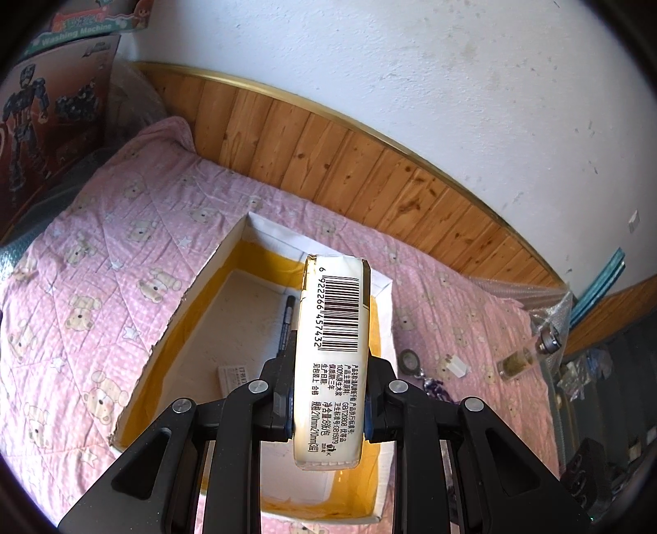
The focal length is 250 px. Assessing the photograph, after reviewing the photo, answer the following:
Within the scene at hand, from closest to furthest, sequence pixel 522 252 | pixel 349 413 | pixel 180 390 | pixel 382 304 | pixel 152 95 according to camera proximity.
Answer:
pixel 349 413
pixel 180 390
pixel 382 304
pixel 152 95
pixel 522 252

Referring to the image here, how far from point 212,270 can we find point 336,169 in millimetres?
411

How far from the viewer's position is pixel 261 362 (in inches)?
12.42

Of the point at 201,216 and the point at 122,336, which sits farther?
the point at 201,216

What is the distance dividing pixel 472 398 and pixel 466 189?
629mm

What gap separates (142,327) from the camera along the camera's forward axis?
0.871 feet

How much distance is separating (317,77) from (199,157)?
35.1cm

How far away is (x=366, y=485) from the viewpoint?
0.178 m

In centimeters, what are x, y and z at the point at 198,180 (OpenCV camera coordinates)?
(-28.7, -21.0, 49.8)

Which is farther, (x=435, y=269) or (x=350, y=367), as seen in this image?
(x=435, y=269)

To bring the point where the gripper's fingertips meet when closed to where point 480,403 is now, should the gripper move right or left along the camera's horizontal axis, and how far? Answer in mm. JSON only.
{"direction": "right", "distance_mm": 51}

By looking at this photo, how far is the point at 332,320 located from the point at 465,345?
0.571m

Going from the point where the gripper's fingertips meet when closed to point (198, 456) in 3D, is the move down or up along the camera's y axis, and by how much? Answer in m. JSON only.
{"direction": "down", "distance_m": 0.020}

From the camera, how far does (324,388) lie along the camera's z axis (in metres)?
0.074

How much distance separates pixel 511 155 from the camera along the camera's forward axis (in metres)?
0.459

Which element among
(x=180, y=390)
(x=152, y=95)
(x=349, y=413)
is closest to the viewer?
(x=349, y=413)

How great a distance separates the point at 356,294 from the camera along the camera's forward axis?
0.084 meters

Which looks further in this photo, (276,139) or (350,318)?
(276,139)

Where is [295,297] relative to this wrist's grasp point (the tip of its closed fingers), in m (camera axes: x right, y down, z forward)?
(-0.048, 0.005, 0.271)

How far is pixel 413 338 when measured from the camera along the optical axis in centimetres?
46.2

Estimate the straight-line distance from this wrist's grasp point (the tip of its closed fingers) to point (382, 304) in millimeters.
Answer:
228

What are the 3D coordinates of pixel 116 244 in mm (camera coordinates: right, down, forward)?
(-344, -46, 311)

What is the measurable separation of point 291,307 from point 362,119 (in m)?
0.421

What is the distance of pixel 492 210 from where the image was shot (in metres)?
0.575

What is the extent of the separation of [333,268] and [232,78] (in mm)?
586

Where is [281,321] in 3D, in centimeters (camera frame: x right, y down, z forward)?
(-6.5, 7.3, 36.9)

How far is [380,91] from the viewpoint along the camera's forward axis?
42.7 cm
